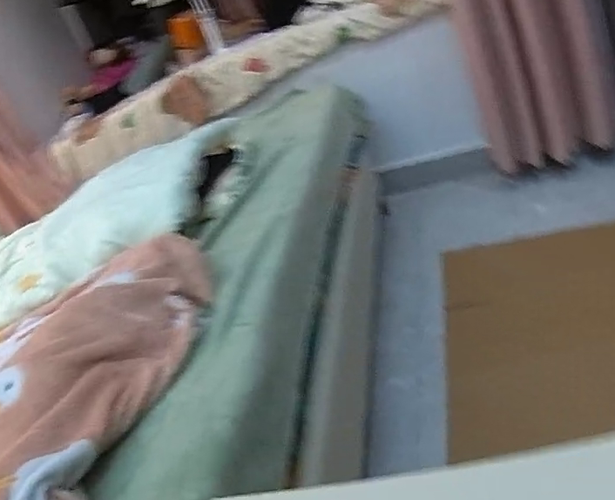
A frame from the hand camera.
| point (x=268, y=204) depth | 0.9 metres |
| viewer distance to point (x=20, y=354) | 0.6 metres |
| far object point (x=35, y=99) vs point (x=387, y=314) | point (x=35, y=99) |
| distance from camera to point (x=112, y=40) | 2.1 metres |
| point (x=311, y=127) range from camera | 1.2 metres |
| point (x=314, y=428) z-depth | 0.7 metres |
